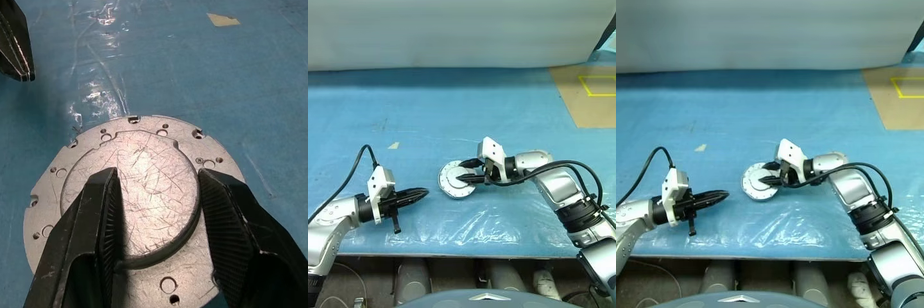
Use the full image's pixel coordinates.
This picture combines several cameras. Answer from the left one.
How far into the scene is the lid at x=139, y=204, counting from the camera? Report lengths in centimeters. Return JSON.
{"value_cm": 9.4}

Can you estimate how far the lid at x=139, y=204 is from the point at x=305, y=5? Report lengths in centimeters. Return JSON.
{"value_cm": 30.9}

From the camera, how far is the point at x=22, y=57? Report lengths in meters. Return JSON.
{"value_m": 0.127}

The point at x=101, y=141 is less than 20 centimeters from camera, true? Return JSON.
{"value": true}

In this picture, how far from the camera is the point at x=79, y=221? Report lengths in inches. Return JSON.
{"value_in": 2.6}

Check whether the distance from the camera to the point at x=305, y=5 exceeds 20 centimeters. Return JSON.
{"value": true}

